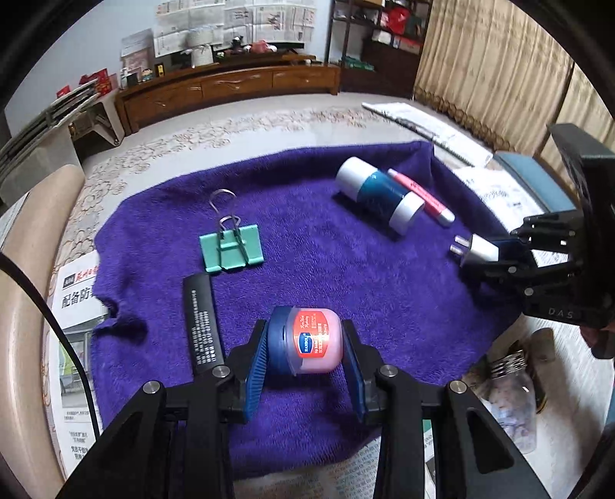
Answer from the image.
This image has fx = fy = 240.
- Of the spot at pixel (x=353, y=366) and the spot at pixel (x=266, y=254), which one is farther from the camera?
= spot at pixel (x=266, y=254)
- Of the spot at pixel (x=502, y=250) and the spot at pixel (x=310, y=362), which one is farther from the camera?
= spot at pixel (x=502, y=250)
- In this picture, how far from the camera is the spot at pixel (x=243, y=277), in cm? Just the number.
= 15.8
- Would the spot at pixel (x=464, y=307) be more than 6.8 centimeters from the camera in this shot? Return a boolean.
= True
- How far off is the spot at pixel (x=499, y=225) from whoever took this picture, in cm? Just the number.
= 17.3
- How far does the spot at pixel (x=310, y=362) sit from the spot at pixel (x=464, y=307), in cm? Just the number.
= 13.5
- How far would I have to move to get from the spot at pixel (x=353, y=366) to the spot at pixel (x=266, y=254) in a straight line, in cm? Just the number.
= 11.0
